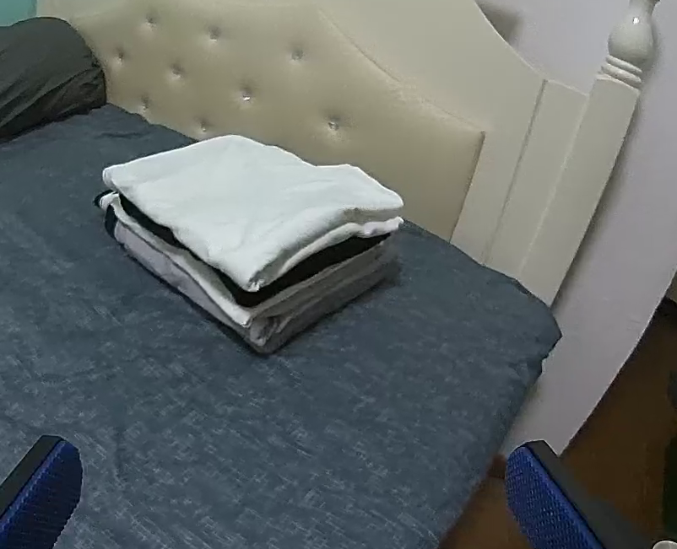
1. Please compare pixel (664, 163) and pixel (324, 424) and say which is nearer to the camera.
pixel (324, 424)
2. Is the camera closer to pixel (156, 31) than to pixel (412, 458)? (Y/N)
N
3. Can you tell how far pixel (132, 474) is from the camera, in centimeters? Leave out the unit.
43.8
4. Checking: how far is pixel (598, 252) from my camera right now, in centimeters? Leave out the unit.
81.9
